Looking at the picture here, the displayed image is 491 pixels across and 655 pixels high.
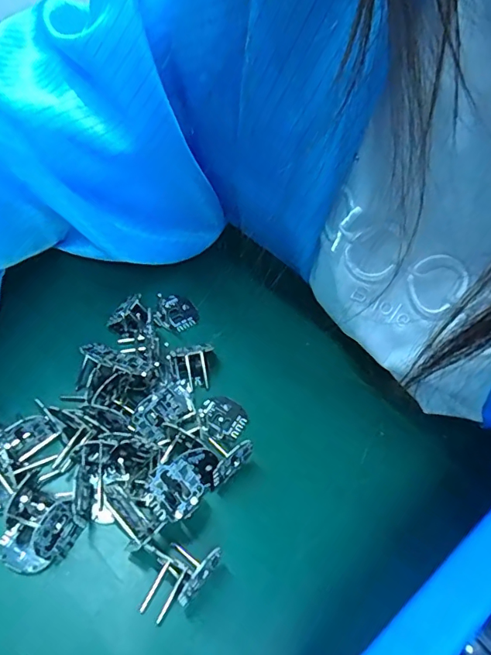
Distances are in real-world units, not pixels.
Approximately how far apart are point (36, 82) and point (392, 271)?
19.7 cm

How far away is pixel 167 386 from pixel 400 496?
0.407 feet

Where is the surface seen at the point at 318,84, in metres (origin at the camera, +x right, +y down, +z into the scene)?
(0.029, -0.096, 0.189)

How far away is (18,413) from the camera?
0.232m

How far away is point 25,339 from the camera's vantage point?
0.852ft

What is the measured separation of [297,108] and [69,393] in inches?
6.82

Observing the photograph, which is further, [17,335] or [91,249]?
[91,249]

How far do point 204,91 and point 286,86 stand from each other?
0.048 metres

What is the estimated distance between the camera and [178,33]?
20.8 cm

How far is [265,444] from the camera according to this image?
234 mm

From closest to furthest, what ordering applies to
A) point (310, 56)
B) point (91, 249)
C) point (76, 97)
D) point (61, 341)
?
point (310, 56)
point (76, 97)
point (61, 341)
point (91, 249)

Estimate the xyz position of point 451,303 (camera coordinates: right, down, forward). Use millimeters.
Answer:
(89, -11, 206)

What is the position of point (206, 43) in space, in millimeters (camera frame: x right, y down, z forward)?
(-17, -123, 207)

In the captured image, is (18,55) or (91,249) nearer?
(18,55)

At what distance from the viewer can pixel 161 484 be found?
7.63 inches

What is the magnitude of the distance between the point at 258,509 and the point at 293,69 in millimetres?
187

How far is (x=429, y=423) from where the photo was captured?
234 mm

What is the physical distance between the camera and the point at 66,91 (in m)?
0.231

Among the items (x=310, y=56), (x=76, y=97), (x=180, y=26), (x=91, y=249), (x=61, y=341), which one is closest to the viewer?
(x=310, y=56)

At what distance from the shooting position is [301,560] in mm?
202

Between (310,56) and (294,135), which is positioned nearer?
(310,56)

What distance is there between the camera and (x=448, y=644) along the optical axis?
124 mm

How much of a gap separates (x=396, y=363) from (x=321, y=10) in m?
0.152
